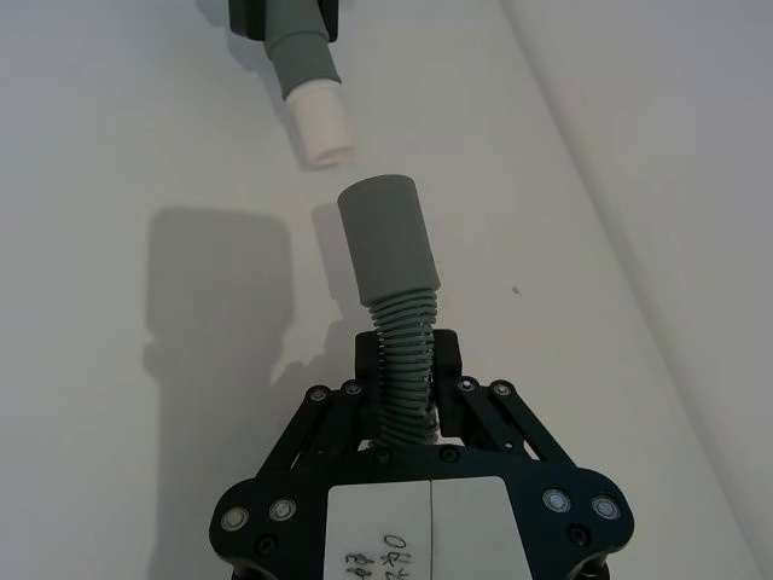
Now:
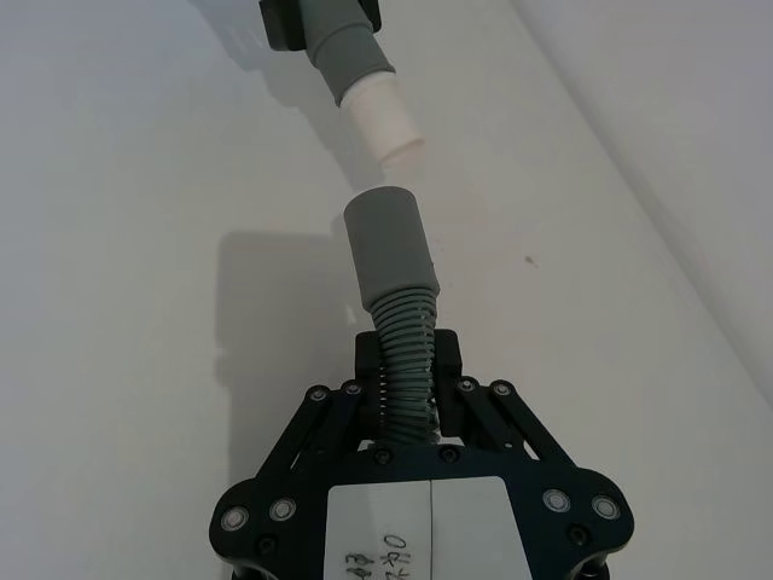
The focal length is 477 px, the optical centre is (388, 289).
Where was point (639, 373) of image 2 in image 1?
[604, 412]
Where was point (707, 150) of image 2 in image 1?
[684, 209]
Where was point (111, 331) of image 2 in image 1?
[125, 317]
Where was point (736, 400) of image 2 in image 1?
[682, 445]
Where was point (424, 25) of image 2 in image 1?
[442, 46]
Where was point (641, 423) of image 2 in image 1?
[603, 460]
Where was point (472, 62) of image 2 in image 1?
[483, 89]
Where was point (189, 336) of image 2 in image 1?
[200, 330]
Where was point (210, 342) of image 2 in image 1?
[221, 339]
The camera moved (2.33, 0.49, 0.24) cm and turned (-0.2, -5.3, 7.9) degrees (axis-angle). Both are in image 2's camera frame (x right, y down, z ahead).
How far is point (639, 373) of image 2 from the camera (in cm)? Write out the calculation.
In image 1: (604, 412)
Lens distortion: small
With the camera's turn undone = (604, 412) rotated by (0.2, 5.3, -7.9) degrees = (675, 381)
Disparity in x = 675 - 639 = 36 px
Pixels from centre = 675 - 388 = 287 px
Depth = (focal length × move right - pixels from centre × move ahead) / disparity = (477 × 2.33 - 287 × 0.24) / 36 = (1111.41 - 68.88) / 36 = 1042.53 / 36 = 29.0 cm
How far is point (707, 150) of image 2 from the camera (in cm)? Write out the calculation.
In image 1: (684, 209)
Lens distortion: small
With the camera's turn undone = (684, 209) rotated by (0.2, 5.3, -7.9) degrees = (734, 156)
Disparity in x = 734 - 707 = 27 px
Pixels from centre = 734 - 388 = 346 px
Depth = (focal length × move right - pixels from centre × move ahead) / disparity = (477 × 2.33 - 346 × 0.24) / 27 = (1111.41 - 83.04) / 27 = 1028.37 / 27 = 38.1 cm
